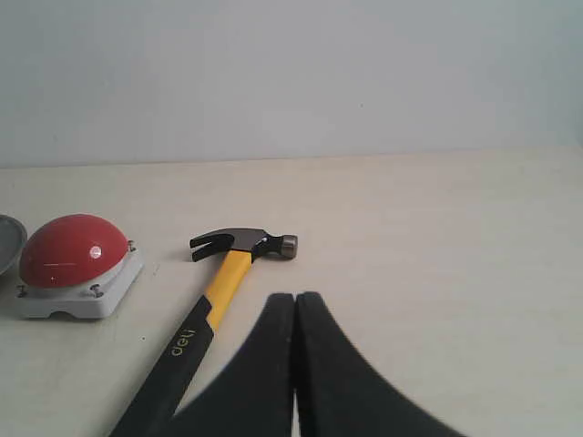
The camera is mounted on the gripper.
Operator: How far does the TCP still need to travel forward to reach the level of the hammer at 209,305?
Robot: 228 millimeters.
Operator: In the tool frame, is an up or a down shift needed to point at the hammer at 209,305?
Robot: Down.
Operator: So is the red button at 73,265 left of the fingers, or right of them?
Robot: Left.
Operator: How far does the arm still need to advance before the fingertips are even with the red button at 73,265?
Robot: 249 millimeters.
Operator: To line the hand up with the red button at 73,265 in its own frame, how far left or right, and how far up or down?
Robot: Left 186 millimeters and down 114 millimeters.
